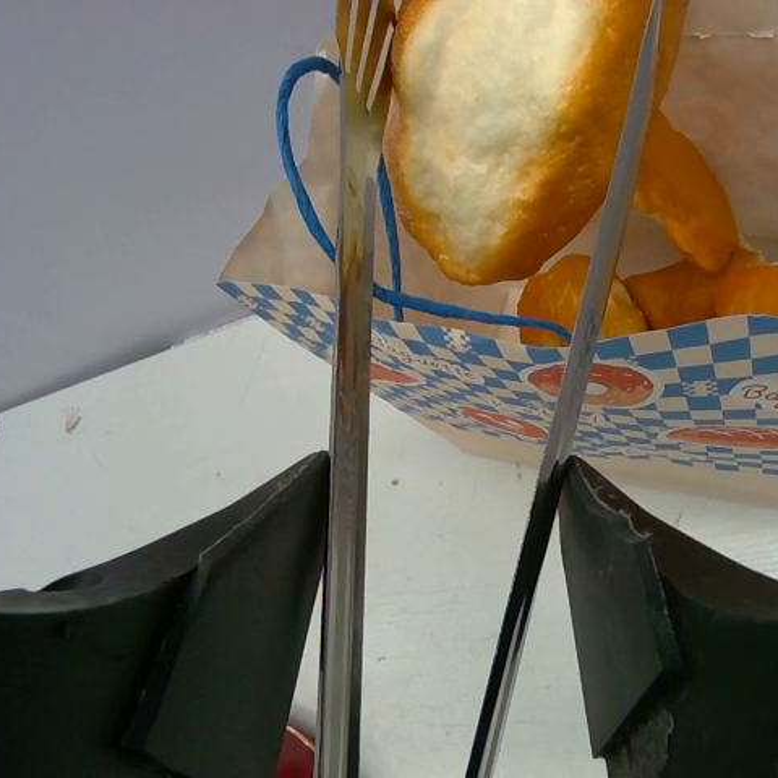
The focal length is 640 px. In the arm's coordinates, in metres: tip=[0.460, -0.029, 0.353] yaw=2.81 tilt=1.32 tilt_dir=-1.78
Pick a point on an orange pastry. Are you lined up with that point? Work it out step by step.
Orange pastry: pixel (553, 295)
Where the gripper would land, going straight down: (669, 604)
Error right in the image ≈ -0.029 m
Error up in the image ≈ 0.167 m
Image right, in the arm's axes = (cos(yaw), sin(yaw)) = (cos(2.81), sin(2.81)) = (-0.946, 0.326)
Image up, in the arm's axes = (-sin(yaw), cos(yaw)) = (-0.326, -0.946)
Move = error right × image right + error up × image up = -0.029 × (-0.946, 0.326) + 0.167 × (-0.326, -0.946) = (-0.027, -0.167) m
Target = tip + move = (0.460, -0.029) + (-0.027, -0.167) = (0.433, -0.196) m
Distance to move = √((-0.027)² + (-0.167)²) = 0.169 m
Lined up (within 0.02 m)? 0.169 ≥ 0.02, so no
